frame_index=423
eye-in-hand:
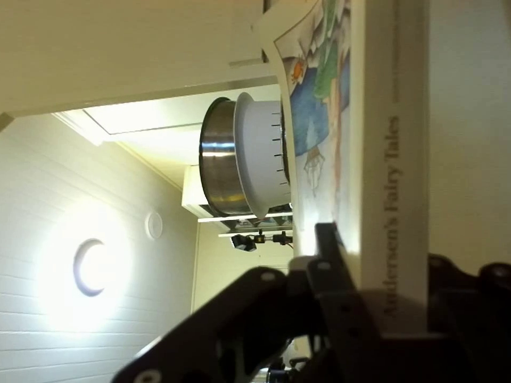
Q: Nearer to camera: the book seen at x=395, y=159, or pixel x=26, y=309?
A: The book seen at x=395, y=159 is closer.
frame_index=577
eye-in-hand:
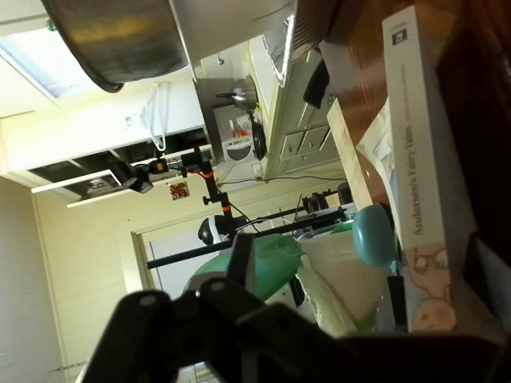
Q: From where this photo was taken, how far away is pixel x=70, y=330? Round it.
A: 292 cm or so.
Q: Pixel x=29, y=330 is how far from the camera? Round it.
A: Around 267 cm.
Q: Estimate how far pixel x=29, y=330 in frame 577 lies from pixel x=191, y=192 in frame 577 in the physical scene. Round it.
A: Straight line: 137 cm.
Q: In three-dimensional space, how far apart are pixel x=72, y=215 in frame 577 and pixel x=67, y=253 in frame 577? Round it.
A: The distance is about 28 cm.
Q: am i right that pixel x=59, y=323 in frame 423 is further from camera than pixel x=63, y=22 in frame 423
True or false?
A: true
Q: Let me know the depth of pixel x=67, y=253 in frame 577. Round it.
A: Roughly 301 cm.
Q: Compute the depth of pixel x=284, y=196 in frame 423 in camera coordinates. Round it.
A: Estimated at 78 cm.
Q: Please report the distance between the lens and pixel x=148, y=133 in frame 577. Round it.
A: Its depth is about 237 cm.
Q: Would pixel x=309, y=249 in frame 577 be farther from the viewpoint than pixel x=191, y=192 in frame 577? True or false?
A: false
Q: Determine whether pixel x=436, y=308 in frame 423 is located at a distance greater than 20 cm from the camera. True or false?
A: false
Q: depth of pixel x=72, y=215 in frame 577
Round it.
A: The depth is 304 cm.
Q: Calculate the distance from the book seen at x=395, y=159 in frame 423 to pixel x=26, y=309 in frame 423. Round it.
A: About 229 cm, straight-line.
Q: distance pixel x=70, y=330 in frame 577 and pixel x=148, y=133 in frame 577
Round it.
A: About 161 cm.
